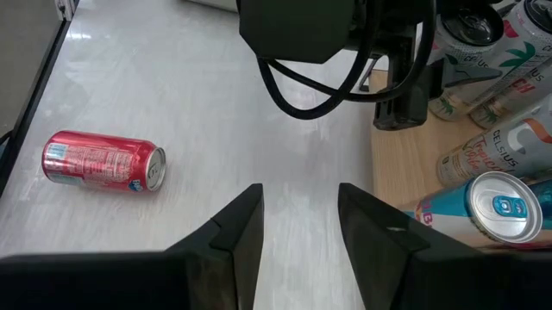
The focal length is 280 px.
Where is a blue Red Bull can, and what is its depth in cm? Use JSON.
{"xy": [486, 212], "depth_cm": 20.4}
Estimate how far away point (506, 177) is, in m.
0.212
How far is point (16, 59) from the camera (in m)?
0.395
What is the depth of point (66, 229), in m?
0.346
